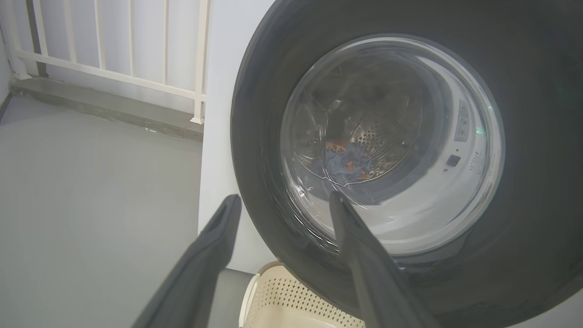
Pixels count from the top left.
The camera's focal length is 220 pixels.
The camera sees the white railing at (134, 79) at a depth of 1.07 m.
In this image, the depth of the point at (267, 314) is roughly 0.50 m.
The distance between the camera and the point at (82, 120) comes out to 1.11 m.
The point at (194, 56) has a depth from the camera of 1.01 m.
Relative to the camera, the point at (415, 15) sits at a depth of 0.30 m.
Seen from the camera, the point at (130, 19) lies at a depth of 0.94 m.
